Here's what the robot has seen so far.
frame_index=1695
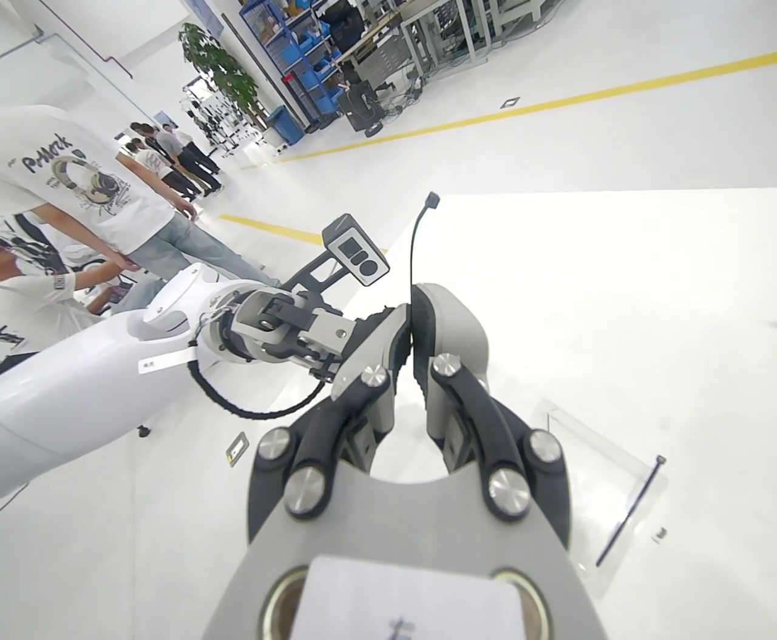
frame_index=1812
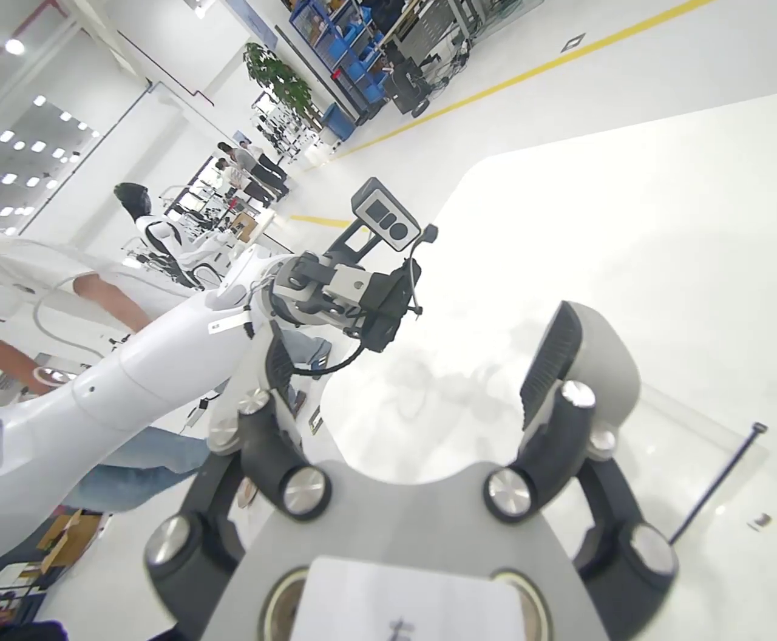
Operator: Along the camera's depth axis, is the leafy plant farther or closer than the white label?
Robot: farther
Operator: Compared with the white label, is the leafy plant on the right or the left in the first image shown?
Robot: left
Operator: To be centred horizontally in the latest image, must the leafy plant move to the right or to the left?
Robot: right
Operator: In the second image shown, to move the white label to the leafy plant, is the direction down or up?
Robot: up
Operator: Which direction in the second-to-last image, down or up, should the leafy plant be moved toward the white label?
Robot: down
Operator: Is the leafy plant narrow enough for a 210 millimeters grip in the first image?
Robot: No
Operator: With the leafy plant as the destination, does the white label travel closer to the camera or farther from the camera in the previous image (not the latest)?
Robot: farther
